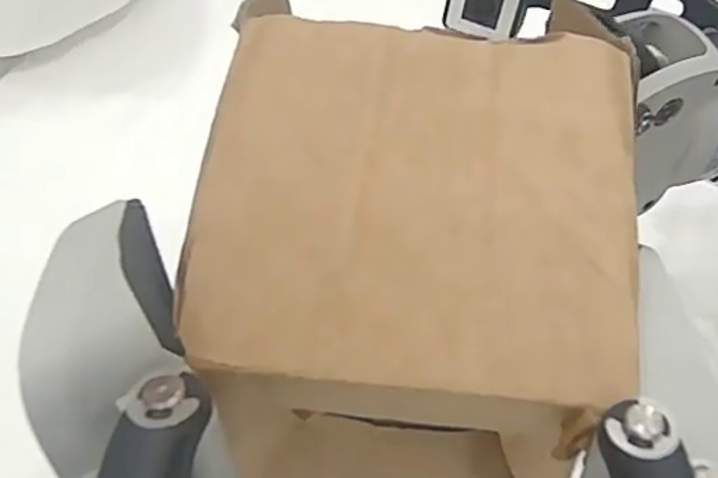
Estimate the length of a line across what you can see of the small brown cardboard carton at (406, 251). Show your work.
Real span ≈ 7.2 cm
Edges: (189, 224), (635, 281)
Apparent span = √((635 − 189)² + (281 − 224)²) = 450 px
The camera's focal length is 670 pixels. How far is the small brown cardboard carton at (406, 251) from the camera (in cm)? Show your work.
Depth = focal length × real span ÷ apparent span = 670 × 7.2 ÷ 450 = 10.7 cm
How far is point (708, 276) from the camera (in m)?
0.454
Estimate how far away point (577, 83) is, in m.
0.126
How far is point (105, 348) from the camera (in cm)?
9.4
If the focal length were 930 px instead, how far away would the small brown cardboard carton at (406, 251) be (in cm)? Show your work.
Depth = focal length × real span ÷ apparent span = 930 × 7.2 ÷ 450 = 14.9 cm
